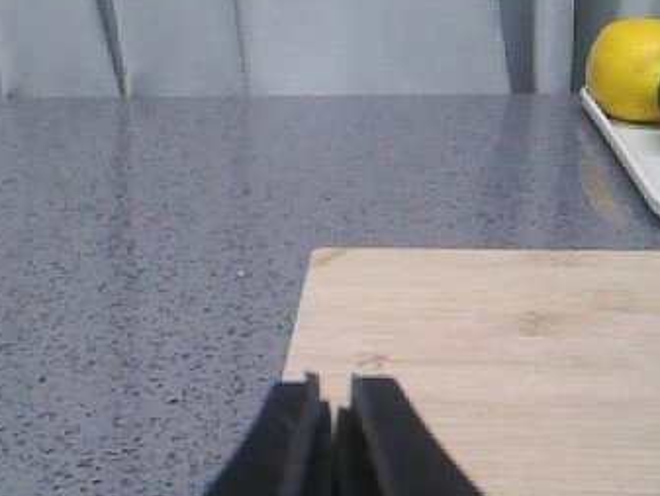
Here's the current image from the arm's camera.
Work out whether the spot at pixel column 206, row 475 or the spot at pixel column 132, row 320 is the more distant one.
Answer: the spot at pixel column 132, row 320
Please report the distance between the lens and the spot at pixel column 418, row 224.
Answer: 453 millimeters
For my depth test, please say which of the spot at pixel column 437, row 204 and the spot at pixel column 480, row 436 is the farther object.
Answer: the spot at pixel column 437, row 204
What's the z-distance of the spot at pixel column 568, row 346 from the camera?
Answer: 309 millimeters
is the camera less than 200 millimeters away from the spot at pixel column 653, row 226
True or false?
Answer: false
